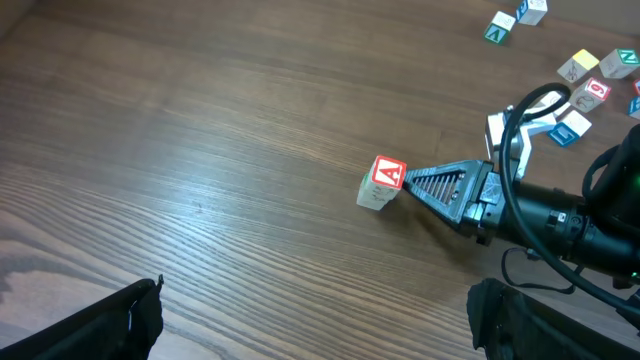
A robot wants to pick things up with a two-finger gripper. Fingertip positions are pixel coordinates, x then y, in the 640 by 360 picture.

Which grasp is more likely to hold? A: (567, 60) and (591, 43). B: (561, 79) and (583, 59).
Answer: B

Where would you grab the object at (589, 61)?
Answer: [[563, 53], [593, 82]]

